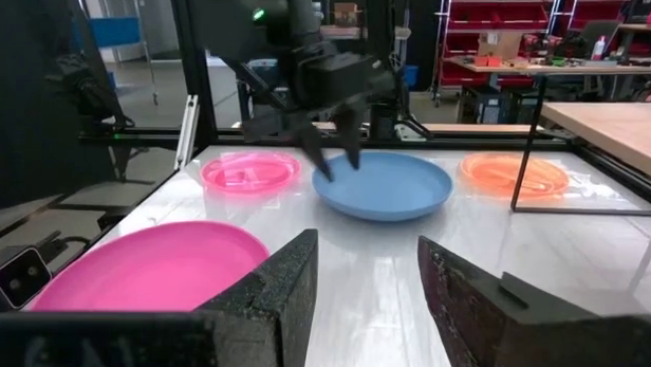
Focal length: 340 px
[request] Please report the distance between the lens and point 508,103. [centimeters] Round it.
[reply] 254 centimetres
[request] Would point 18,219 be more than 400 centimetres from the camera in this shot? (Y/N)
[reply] N
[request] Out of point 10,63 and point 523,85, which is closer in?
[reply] Point 10,63
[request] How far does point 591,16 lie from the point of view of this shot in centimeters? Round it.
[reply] 334 centimetres
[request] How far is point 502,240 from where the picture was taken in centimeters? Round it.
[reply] 39 centimetres
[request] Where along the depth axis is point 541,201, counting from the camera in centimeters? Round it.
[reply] 46 centimetres
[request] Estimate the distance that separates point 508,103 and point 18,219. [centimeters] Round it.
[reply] 326 centimetres
